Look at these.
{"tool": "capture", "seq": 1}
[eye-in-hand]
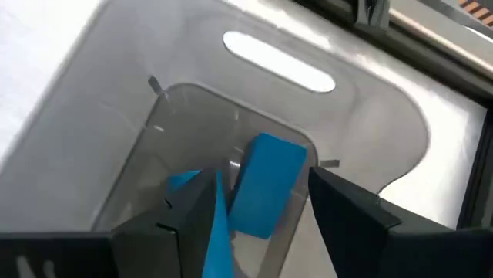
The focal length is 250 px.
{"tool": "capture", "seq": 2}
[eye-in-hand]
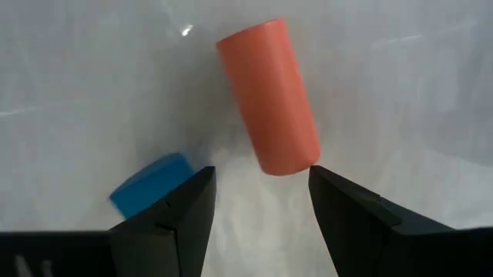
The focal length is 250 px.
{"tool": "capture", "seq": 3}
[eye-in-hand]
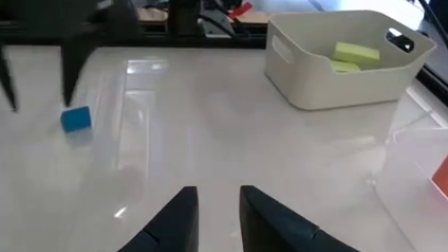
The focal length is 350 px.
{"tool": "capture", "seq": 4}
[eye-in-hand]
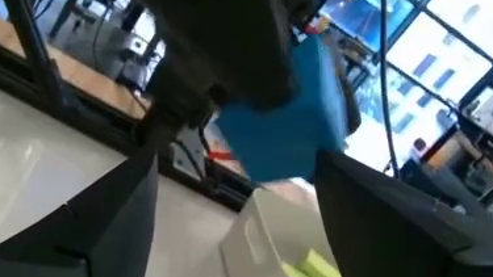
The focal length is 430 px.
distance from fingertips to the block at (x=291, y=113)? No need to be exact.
2cm.
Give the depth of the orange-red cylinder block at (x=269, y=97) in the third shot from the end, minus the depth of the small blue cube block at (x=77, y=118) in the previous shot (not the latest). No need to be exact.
-29cm.
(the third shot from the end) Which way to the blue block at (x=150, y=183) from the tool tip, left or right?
Left.
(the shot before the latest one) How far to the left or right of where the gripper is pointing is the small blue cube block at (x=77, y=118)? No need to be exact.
14cm to the left.
